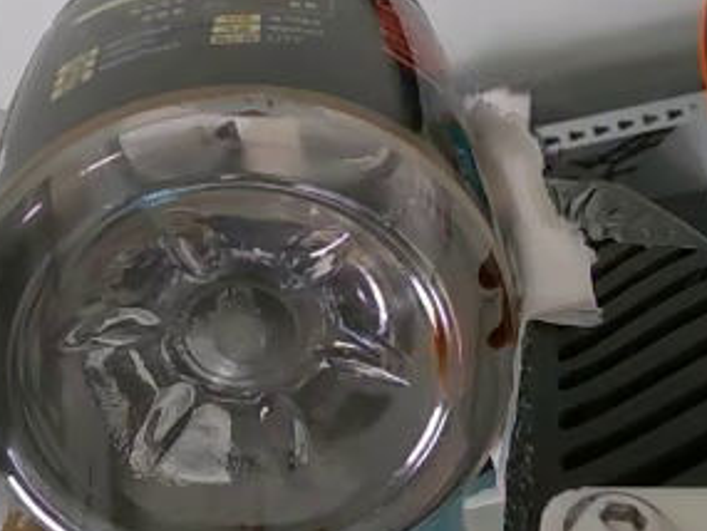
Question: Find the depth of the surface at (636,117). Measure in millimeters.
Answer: 1156 mm

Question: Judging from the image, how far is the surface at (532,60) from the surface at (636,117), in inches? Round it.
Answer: 6 in

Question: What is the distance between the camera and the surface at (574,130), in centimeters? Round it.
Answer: 116 cm

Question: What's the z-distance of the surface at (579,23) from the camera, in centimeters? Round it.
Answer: 110 cm

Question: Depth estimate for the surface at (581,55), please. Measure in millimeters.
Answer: 1207 mm

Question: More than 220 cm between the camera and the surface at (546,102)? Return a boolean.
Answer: False

